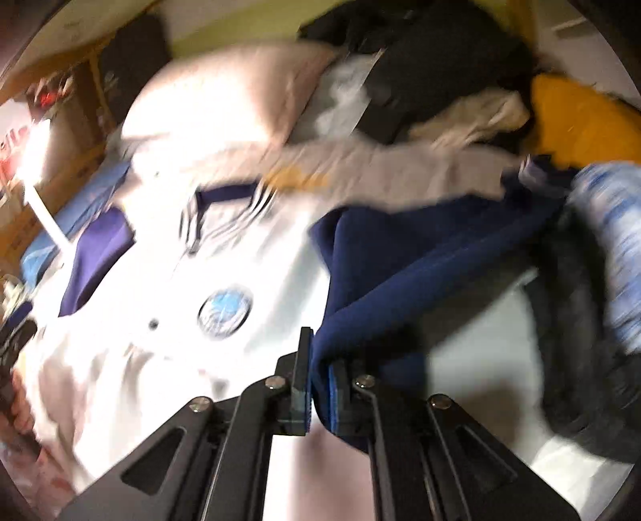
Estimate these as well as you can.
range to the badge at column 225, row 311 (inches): 9
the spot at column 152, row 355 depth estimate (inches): 7
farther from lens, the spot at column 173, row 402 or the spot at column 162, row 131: spot at column 162, row 131
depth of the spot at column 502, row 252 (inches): 5
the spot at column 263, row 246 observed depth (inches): 11
